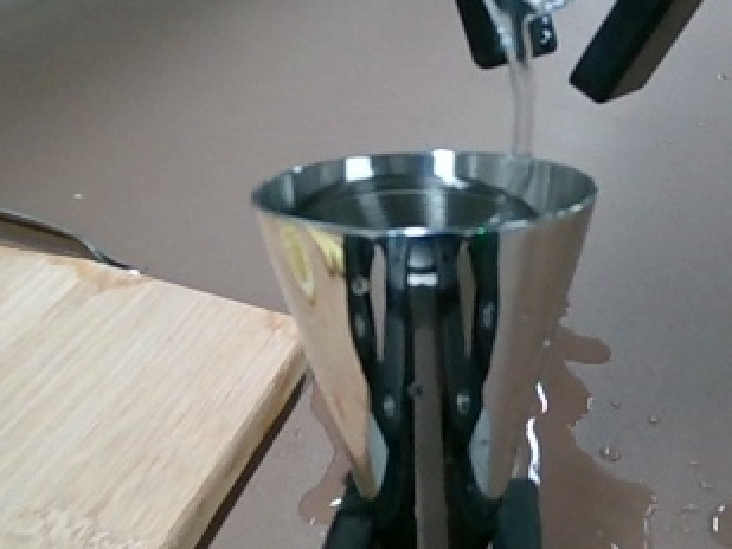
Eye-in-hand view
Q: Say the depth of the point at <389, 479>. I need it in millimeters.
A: Around 122 mm.
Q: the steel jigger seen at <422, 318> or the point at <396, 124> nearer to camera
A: The steel jigger seen at <422, 318>.
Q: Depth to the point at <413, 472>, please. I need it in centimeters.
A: Around 12.0 cm.
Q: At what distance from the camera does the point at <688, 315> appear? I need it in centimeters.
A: Around 34.5 cm.
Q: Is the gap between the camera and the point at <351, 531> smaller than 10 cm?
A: No.
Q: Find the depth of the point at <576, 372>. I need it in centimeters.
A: Around 31.5 cm.
